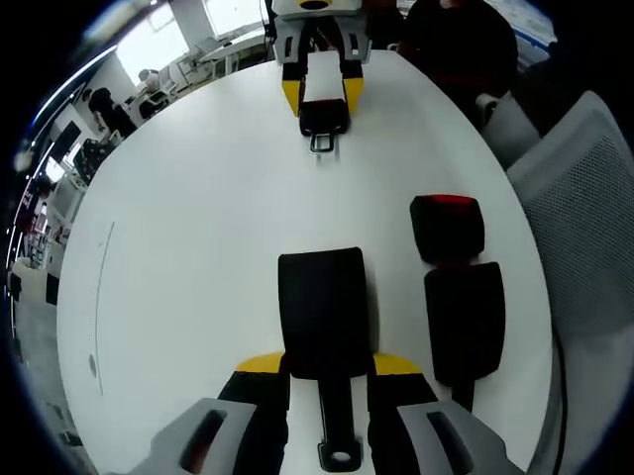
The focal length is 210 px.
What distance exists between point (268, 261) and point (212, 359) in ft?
0.309

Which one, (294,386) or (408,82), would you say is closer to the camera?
(294,386)

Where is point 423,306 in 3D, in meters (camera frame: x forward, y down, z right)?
(0.132, 0.038, 0.067)

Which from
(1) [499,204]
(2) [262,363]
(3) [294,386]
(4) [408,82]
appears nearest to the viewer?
(2) [262,363]

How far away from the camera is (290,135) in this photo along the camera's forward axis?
0.672 ft

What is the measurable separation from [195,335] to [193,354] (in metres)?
0.017

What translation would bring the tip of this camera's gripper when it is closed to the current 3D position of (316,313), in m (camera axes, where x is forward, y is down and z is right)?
(-0.010, -0.027, -0.009)

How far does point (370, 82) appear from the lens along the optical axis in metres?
0.239

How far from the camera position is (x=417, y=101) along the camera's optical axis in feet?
0.700

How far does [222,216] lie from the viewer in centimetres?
17.7

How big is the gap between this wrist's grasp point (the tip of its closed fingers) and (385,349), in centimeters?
3.8

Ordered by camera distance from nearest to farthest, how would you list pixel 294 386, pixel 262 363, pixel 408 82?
pixel 262 363
pixel 294 386
pixel 408 82

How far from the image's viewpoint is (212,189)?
191 mm

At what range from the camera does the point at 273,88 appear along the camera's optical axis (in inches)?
10.29

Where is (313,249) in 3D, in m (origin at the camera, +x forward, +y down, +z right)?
(0.155, -0.002, -0.010)

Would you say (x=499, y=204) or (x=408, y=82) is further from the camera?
(x=408, y=82)

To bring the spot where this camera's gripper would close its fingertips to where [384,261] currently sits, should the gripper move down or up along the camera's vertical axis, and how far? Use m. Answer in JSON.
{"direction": "up", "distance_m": 0.051}

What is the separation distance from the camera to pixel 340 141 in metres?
0.193

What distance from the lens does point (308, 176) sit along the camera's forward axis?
0.180 meters

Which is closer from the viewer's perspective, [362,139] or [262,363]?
[262,363]

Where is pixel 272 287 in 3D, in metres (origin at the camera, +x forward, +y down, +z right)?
(0.149, 0.026, -0.039)

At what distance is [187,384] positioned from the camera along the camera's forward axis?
0.414ft

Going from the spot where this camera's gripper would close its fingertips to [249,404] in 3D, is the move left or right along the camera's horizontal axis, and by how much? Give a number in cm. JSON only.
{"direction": "left", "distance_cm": 3.1}

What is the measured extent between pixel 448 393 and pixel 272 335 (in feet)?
0.445

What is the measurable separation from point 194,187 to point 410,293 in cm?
24.1

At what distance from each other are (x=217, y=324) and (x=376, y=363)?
0.124 m

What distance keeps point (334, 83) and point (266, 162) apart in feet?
0.625
